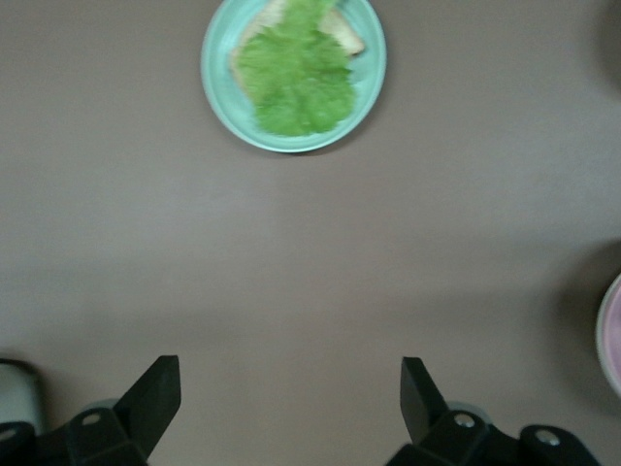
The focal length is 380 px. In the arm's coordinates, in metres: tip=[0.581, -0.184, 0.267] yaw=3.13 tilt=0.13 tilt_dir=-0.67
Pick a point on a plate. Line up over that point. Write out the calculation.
Plate: at (229, 102)
Where the gripper would land: (330, 288)
Gap right in the picture ~ -0.111 m
Gap up in the picture ~ 0.216 m
Picture right, in the arm's axes = (cos(yaw), sin(yaw)) = (cos(3.13), sin(3.13)) = (-1.000, 0.012)
Picture up, in the arm's axes = (-sin(yaw), cos(yaw)) = (-0.012, -1.000)
Move = gap right * picture right + gap up * picture up = -0.111 * (-1.000, 0.012) + 0.216 * (-0.012, -1.000) = (0.108, -0.217) m
Target = tip + move = (0.581, -0.184) + (0.108, -0.217) = (0.689, -0.401) m
Length of the move = sqrt(0.108**2 + (-0.217)**2) = 0.242 m
Already lined up (within 0.02 m)? 0.242 >= 0.02, so no
